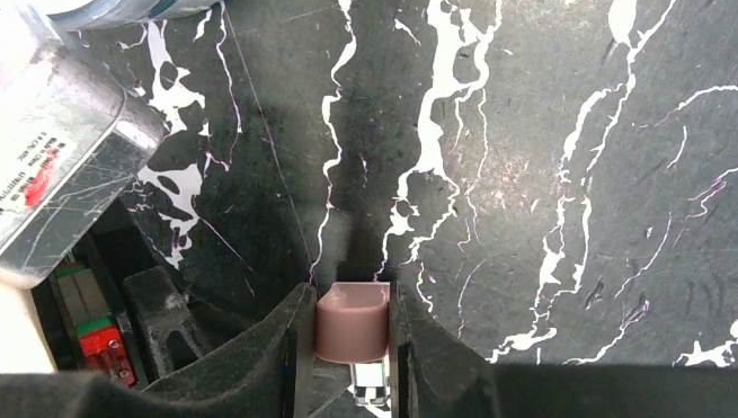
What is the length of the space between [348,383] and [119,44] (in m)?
0.17

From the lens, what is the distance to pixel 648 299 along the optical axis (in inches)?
8.02

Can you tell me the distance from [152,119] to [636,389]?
0.290ft

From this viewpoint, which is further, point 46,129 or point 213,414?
point 46,129

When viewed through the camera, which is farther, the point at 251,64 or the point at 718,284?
the point at 718,284

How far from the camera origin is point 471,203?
0.630 ft

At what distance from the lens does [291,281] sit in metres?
0.21

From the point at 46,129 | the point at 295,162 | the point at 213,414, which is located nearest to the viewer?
the point at 213,414

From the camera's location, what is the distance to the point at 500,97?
0.573ft

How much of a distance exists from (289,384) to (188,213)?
0.13 m

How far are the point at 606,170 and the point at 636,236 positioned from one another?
3.2cm

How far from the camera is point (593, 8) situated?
6.34 inches

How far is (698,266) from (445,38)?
13.9cm

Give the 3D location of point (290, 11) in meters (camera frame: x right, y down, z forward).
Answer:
(-0.026, -0.066, 0.168)

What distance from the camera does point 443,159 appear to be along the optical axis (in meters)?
0.18

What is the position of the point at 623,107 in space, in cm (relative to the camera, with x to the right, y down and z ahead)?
(9.1, -3.6, 17.3)

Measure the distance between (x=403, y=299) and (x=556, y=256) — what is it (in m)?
0.10

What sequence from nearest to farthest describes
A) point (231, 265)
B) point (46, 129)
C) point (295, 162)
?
point (46, 129), point (295, 162), point (231, 265)

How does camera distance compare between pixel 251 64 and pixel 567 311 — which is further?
pixel 567 311

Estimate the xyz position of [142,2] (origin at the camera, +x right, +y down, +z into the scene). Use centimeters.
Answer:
(-5.7, -5.2, 12.7)

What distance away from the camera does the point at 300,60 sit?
17.4 cm

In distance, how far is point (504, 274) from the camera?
20.4cm

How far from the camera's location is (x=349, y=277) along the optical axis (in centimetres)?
21.0
